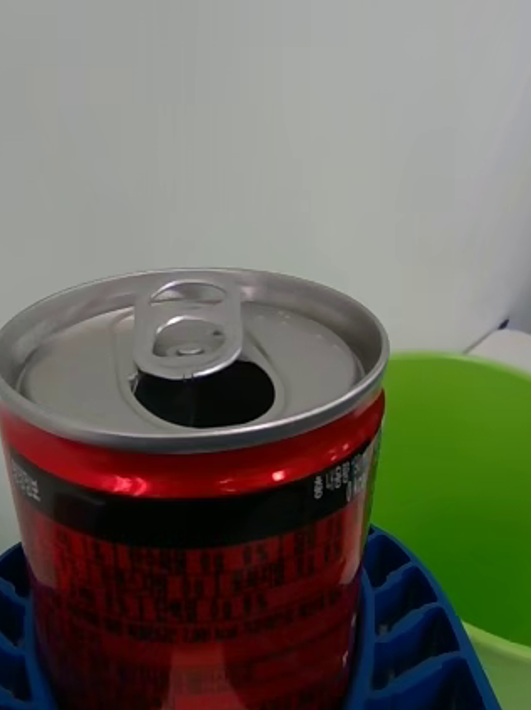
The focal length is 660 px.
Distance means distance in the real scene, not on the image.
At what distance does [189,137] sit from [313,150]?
9.1 centimetres

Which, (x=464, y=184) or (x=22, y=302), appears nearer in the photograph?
(x=22, y=302)

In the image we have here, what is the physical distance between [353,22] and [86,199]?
159mm

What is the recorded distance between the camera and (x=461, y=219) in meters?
0.533

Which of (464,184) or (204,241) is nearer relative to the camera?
(204,241)

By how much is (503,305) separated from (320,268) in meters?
0.439

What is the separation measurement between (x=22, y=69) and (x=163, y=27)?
5.7 cm

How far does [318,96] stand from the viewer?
0.313 meters

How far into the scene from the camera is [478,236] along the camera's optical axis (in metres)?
0.586

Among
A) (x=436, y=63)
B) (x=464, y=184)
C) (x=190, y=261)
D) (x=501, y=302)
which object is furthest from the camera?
(x=501, y=302)

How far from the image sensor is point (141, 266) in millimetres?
280

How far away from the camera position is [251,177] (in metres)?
0.306

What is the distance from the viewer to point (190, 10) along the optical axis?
23.1 cm

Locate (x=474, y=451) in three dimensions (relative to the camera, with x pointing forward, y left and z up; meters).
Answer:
(0.370, -0.113, -0.052)

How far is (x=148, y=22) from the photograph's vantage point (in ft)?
0.721

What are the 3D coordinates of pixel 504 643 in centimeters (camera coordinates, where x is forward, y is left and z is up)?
(21.8, -7.5, -9.1)

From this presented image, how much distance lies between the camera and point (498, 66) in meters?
0.442

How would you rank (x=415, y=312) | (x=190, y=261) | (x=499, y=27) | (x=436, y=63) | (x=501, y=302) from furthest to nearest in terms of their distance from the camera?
(x=501, y=302), (x=415, y=312), (x=499, y=27), (x=436, y=63), (x=190, y=261)

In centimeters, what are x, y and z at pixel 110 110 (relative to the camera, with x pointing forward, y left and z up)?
(22.7, 5.5, 8.7)

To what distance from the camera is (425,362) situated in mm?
342

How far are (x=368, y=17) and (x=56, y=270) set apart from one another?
0.193 m

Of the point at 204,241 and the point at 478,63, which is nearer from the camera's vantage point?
the point at 204,241

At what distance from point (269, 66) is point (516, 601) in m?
0.307
